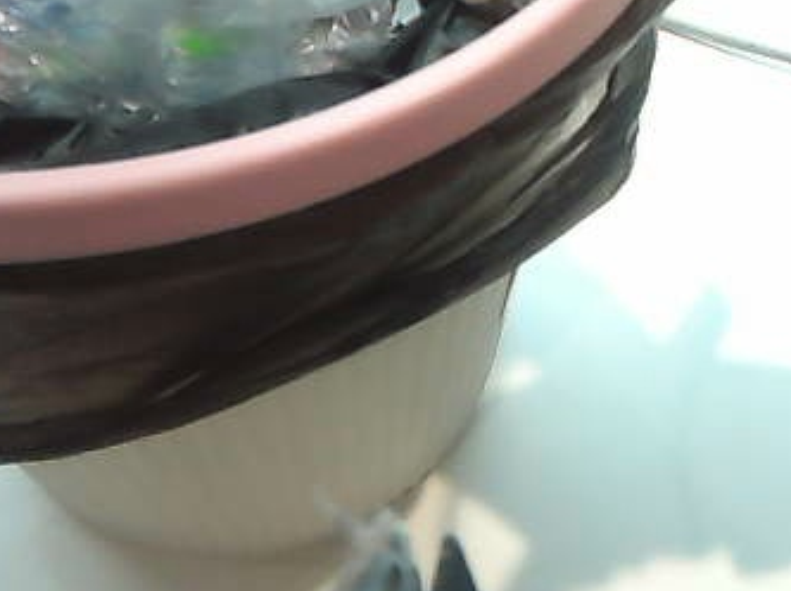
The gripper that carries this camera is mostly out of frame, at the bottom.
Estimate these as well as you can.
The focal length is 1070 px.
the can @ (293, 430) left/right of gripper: left
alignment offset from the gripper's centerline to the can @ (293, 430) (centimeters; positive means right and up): [-5.3, -12.5]
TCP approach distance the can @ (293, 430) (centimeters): 14.8
